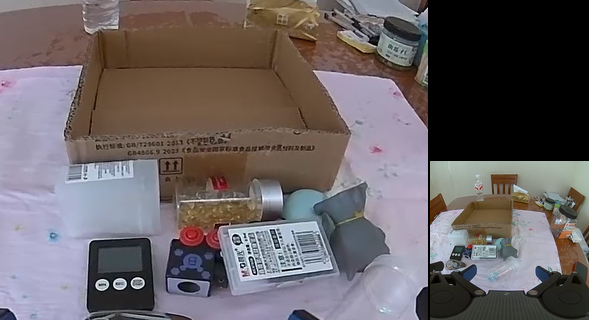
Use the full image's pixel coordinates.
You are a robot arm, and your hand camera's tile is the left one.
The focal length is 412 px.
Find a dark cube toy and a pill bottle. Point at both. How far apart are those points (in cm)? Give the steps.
Dark cube toy: at (191, 268), depth ≈ 30.3 cm
Pill bottle: at (226, 199), depth ≈ 33.2 cm
Difference in the image plane ≈ 6.1 cm
Depth difference = 33.2 - 30.3 = 2.9 cm
Total distance = √(difference in the image plane² + depth difference²) = √(6.1² + 2.9²) = 6.8 cm
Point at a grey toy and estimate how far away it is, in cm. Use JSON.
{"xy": [356, 232], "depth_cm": 30.9}
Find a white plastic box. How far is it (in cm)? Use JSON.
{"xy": [108, 199], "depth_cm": 31.7}
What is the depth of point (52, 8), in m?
0.739
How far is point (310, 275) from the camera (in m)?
0.288
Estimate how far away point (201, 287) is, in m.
0.304
